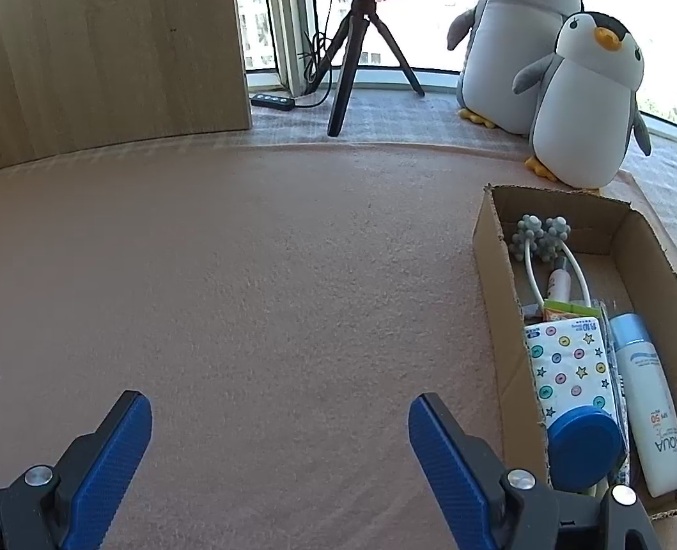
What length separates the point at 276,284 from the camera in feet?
1.04

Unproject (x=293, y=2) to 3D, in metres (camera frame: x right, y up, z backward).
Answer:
(-0.047, 0.380, -0.454)

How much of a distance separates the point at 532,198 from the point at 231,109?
38.1 centimetres

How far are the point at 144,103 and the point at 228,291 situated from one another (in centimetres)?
34.1

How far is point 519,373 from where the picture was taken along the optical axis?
213 millimetres

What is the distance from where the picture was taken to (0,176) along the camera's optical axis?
1.588 ft

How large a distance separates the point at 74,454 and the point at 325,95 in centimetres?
52.5

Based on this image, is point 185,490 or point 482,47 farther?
point 482,47

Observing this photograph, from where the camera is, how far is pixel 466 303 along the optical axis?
304 mm

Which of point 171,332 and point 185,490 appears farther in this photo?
point 171,332

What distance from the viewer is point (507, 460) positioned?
21.3cm

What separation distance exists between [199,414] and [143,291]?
0.13m

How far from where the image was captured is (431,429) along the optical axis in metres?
0.10

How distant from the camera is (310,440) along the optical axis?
9.21 inches

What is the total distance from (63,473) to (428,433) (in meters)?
0.09

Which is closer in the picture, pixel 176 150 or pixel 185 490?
pixel 185 490

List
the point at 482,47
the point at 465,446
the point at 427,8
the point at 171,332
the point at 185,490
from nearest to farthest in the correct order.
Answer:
the point at 465,446, the point at 185,490, the point at 171,332, the point at 482,47, the point at 427,8

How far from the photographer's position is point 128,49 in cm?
41.0

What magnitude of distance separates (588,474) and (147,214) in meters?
0.44

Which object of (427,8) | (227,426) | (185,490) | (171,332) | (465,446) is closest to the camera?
(465,446)

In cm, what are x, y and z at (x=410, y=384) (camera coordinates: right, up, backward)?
(5.1, -7.3, -26.0)

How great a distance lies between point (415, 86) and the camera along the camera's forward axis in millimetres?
543

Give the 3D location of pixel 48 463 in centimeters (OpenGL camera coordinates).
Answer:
(-20.5, -13.8, -20.5)
